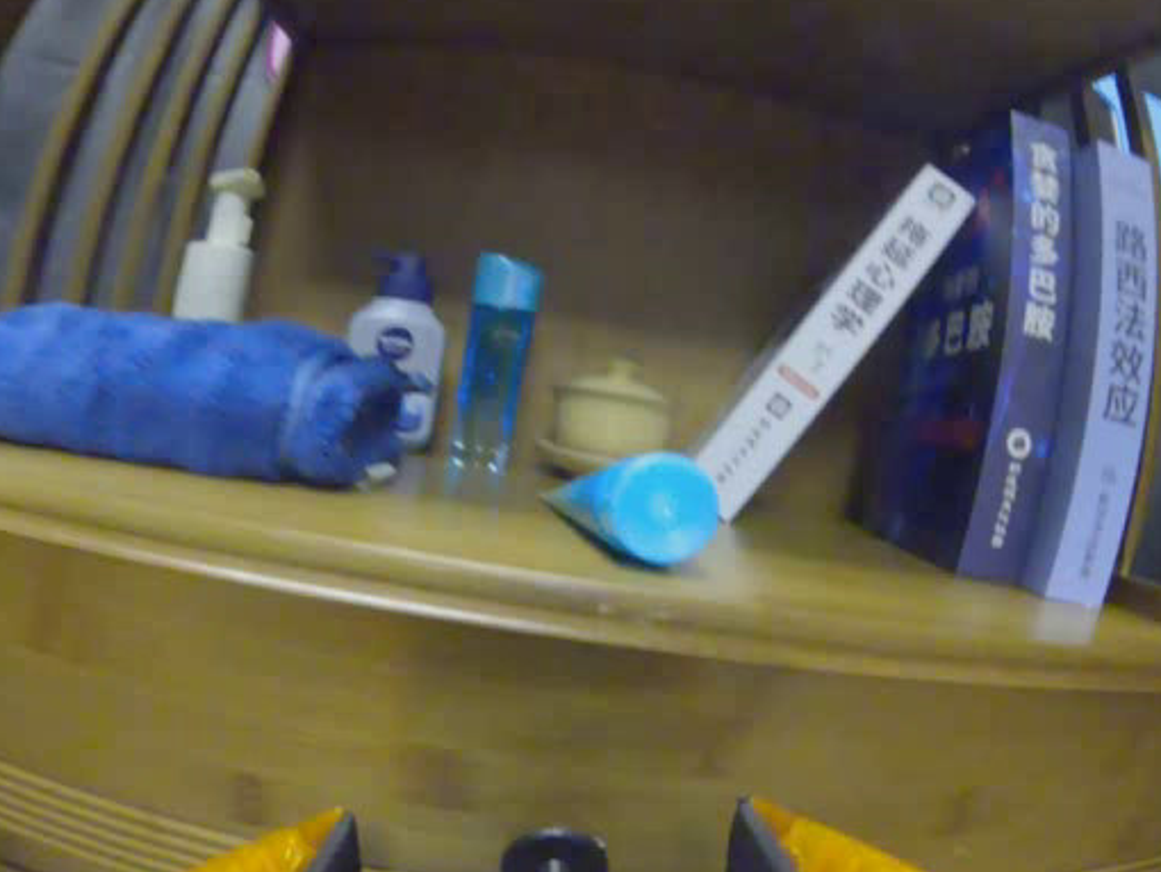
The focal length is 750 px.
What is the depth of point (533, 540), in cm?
21.7
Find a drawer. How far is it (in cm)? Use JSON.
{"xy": [353, 763], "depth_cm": 16.6}
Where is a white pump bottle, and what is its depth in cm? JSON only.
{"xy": [217, 251], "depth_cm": 38.9}
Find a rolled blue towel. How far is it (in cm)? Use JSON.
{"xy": [171, 390], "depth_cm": 22.1}
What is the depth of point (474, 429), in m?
0.432
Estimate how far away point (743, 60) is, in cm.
41.0
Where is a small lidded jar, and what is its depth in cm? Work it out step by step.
Position in the image: (611, 408)
Opposite edges: (549, 430), (666, 397)
Span in pixels = √((666 − 549)² + (430 − 397)²) = 122 px
Actual span ≈ 6.9 cm
Distance = focal length × actual span ÷ span in pixels = 750 × 6.9 ÷ 122 = 42.4 cm
